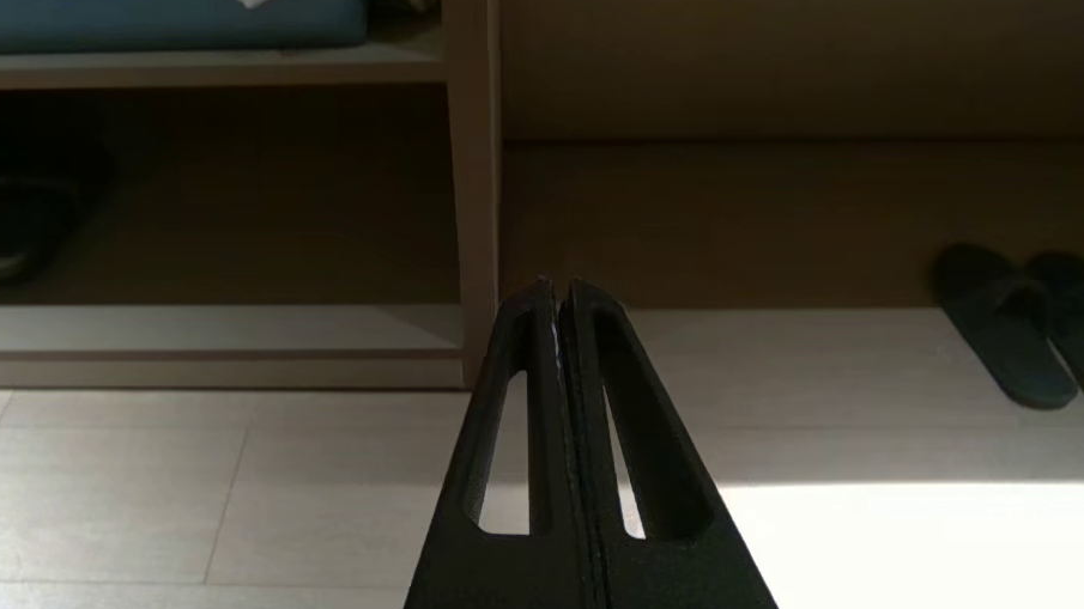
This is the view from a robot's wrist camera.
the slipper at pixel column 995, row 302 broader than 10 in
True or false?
false
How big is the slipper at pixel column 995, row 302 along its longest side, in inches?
10.2 in
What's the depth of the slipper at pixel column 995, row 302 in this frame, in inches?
38.4 in
